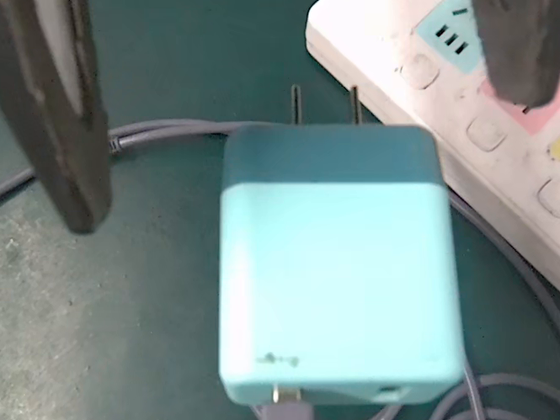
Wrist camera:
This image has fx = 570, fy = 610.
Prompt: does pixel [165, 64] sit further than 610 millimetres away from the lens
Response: nope

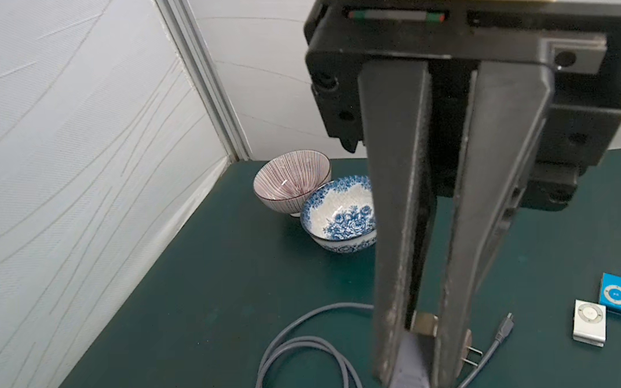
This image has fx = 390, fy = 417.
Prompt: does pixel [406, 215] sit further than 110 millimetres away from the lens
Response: nope

